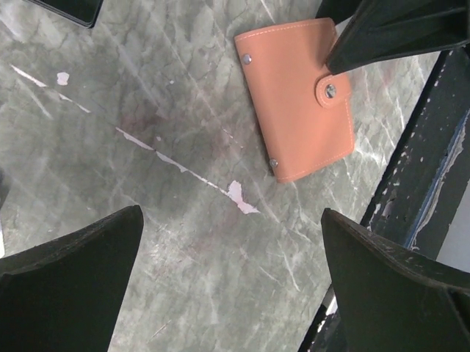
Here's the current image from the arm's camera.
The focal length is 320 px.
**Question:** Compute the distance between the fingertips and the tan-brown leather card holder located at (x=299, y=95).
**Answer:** 11.4 centimeters

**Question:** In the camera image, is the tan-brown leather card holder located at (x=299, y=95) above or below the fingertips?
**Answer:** above

